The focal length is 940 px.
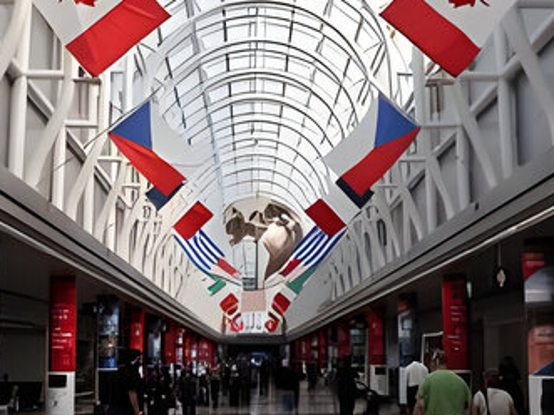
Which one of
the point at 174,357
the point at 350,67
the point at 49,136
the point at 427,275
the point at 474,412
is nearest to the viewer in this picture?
the point at 474,412

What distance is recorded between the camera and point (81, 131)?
2519 centimetres

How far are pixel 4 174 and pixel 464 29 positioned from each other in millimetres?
6668

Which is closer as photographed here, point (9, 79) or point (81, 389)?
point (9, 79)

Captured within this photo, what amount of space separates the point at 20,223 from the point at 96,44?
409 centimetres

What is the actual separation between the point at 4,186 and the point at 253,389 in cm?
4637

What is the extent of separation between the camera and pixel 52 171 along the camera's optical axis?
848 inches

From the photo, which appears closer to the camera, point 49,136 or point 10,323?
point 49,136

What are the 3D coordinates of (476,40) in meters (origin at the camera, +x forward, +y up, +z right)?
(11.52, 2.04, 2.44)

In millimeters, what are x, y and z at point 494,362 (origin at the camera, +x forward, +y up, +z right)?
(29109, -4774, 6712)

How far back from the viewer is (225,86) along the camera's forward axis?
171 feet

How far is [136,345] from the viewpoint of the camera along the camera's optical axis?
36.9 m

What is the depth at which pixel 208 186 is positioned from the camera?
6295 cm

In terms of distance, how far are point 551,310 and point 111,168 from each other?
1841 centimetres

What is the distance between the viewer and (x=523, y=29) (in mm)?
14481

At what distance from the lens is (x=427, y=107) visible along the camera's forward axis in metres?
26.9

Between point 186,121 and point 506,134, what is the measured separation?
1254 inches

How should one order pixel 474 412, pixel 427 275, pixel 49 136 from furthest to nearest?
pixel 427 275 → pixel 49 136 → pixel 474 412

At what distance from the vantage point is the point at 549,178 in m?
12.6

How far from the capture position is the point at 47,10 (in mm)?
11324

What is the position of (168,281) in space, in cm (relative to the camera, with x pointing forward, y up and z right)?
(4959, -392, -573)

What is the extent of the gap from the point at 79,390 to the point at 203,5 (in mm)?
21154

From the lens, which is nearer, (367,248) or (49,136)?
(49,136)
